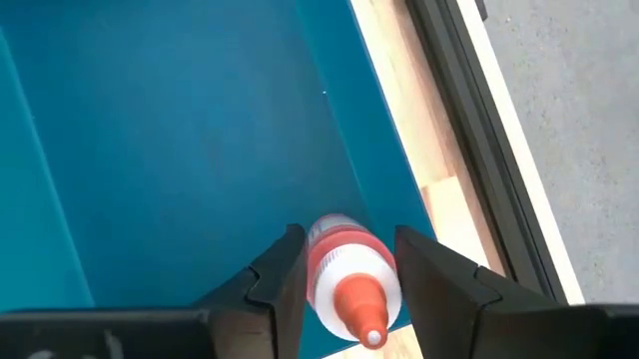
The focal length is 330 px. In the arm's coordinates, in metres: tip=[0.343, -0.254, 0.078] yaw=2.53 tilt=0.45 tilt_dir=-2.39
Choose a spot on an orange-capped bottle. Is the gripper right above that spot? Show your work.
Orange-capped bottle: at (349, 279)
Going straight down, the gripper lands at: (352, 236)
Offset right in the image ~ -0.004 m
Offset up in the image ~ -0.010 m
Image right, in the arm's axes = (cos(yaw), sin(yaw)) = (cos(2.53), sin(2.53)) = (-0.819, 0.574)
Image up, in the arm's axes = (-sin(yaw), cos(yaw)) = (-0.574, -0.819)
Move = offset right * image right + offset up * image up = -0.004 * (-0.819, 0.574) + (-0.010) * (-0.574, -0.819) = (0.009, 0.006) m
Target = tip + move = (0.343, -0.254) + (0.009, 0.006) = (0.352, -0.248) m
Length of the move = sqrt(0.009**2 + 0.006**2) = 0.011 m
Lined up (within 0.02 m)? 0.011 < 0.02, so yes
